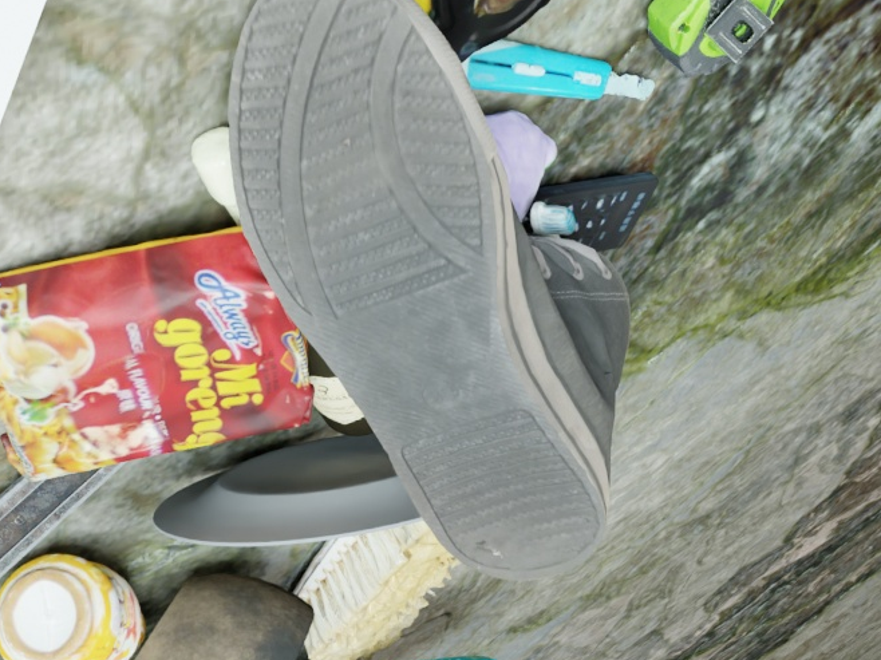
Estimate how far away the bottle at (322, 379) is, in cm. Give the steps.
Opposite edges: (203, 131), (347, 434)
Actual span: about 14.2 cm
Span in pixels = sqrt((347 - 203)^2 + (434 - 131)^2) = 335 px
Focal length: about 1230 px
Distance from the camera = focal length * actual span / span in pixels = 1230 * 14.2 / 335 = 52.1 cm
